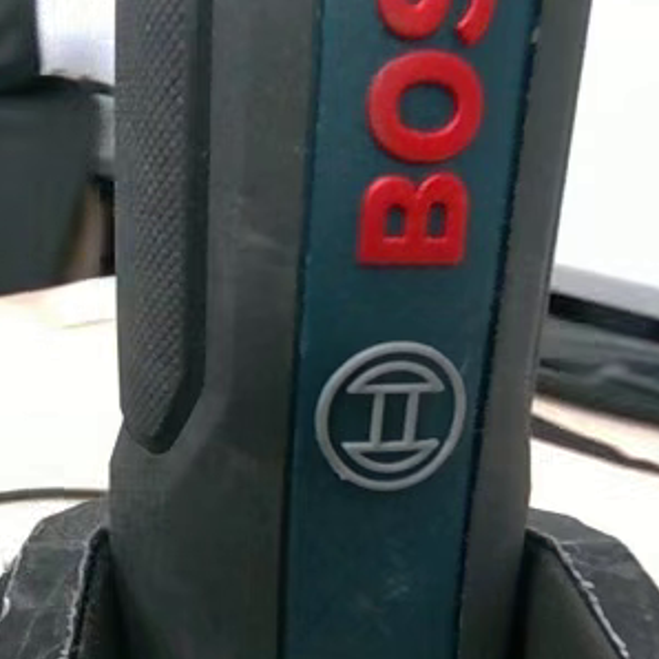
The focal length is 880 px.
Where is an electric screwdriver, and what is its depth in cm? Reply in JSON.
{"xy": [352, 69], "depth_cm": 5.8}
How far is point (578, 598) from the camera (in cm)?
6.9
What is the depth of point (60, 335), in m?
0.680
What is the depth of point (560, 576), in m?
0.073
